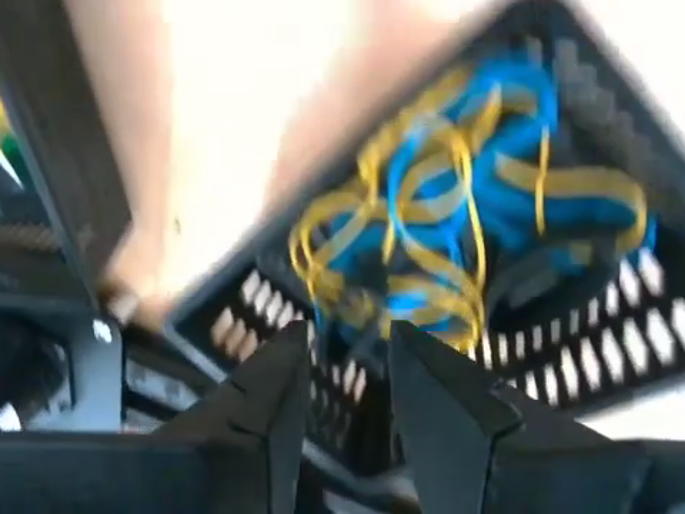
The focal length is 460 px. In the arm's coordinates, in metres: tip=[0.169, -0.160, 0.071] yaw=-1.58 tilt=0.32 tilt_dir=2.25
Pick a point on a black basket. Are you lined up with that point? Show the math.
Black basket: at (665, 323)
Spot straight below the gripper: (381, 213)
Offset right in the image ≈ 0.088 m
Offset up in the image ≈ -0.013 m
Image right, in the arm's axes = (cos(yaw), sin(yaw)) = (cos(-1.58), sin(-1.58)) = (-0.009, -1.000)
Image up, in the arm's axes = (-sin(yaw), cos(yaw)) = (1.000, -0.009)
Move = offset right · image right + offset up · image up = 0.088 · (-0.009, -1.000) + (-0.013) · (1.000, -0.009) = (-0.014, -0.088) m
Goal = tip + move = (0.169, -0.160) + (-0.014, -0.088) = (0.155, -0.248) m
Distance to move = √((-0.014)² + (-0.088)²) = 0.089 m
Lined up (within 0.02 m)? 0.089 ≥ 0.02, so no
